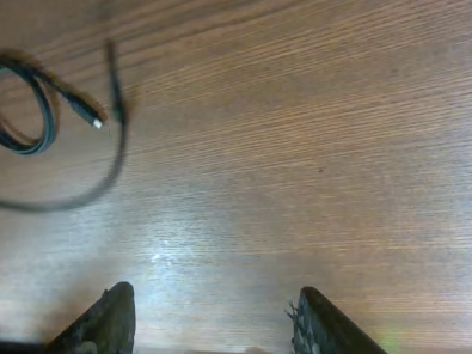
The distance from the fingertips to the small plug at pixel (80, 107) is 264 millimetres.
